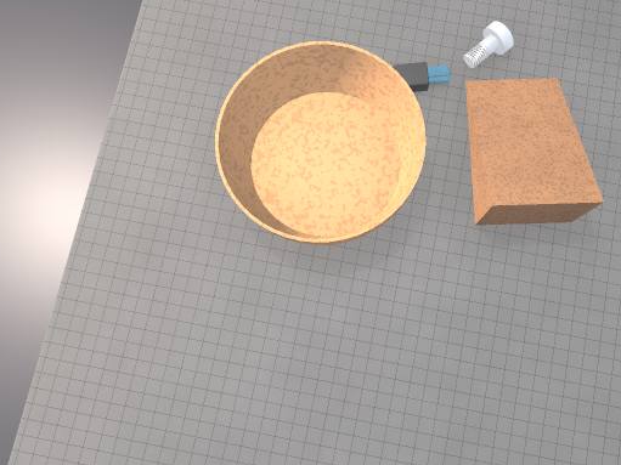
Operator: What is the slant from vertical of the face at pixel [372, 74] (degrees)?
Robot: About 9°.
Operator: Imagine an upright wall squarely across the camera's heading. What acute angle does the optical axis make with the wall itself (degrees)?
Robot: About 12°.
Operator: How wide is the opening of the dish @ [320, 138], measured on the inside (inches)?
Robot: About 5 inches.
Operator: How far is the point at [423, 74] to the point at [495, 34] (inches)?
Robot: About 2 inches.
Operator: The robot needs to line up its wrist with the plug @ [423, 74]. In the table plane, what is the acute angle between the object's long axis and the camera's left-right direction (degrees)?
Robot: About 5°.
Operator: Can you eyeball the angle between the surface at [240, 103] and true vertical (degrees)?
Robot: About 7°.
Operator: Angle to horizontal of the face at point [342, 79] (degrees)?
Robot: About 72°.
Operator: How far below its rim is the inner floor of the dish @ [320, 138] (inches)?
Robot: About 2 inches.
